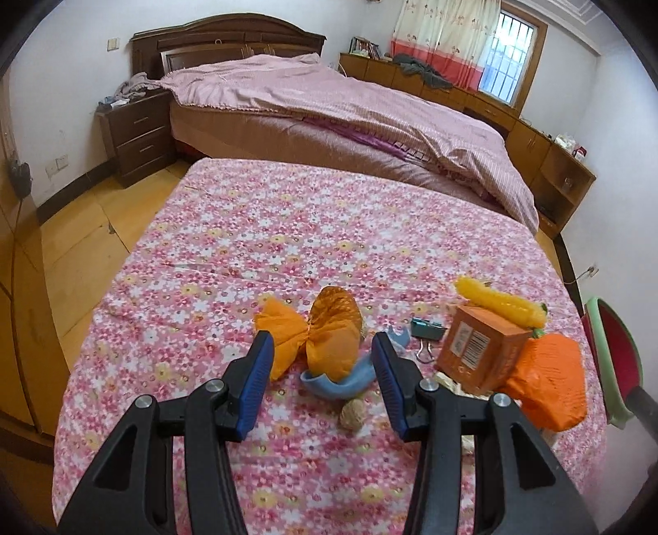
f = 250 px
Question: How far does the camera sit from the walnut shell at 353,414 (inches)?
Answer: 5.0in

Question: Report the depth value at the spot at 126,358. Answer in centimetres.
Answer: 12.6cm

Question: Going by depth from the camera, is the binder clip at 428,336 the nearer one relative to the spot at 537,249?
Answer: yes

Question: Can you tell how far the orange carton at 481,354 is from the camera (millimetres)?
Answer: 124mm

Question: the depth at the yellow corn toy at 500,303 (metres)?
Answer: 0.144m

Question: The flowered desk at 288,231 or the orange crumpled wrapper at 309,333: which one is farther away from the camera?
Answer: the flowered desk

